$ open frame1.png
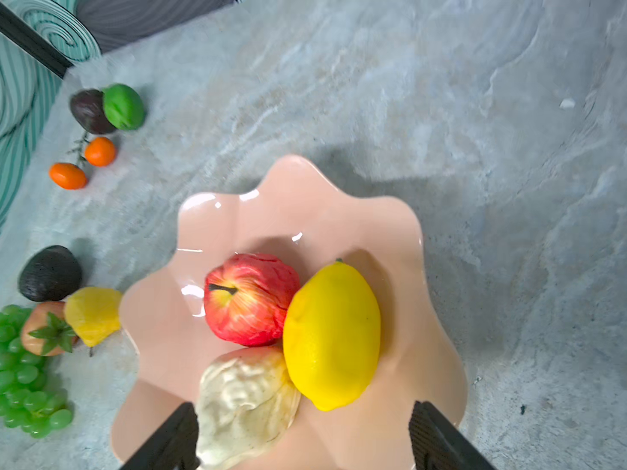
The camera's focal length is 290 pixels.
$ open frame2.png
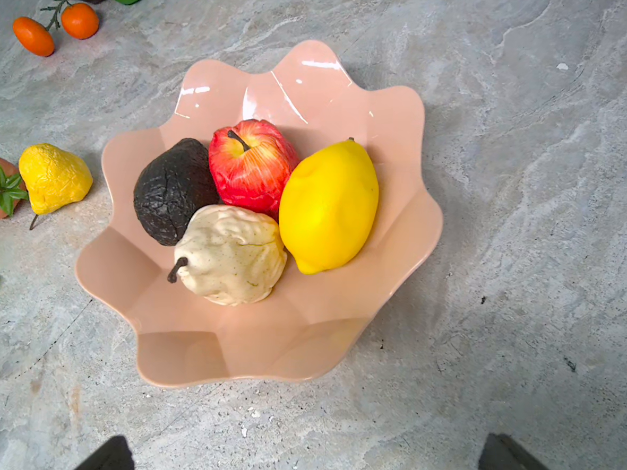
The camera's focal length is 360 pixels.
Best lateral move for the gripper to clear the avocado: right.
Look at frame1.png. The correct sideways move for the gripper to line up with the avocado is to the left.
